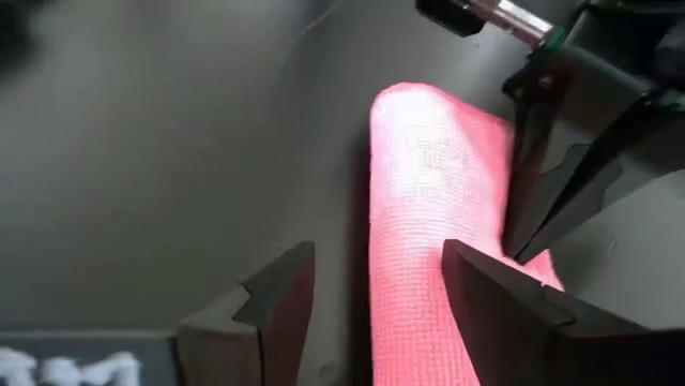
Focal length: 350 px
the cloth near 441,144 fingertip range = 5.7 cm
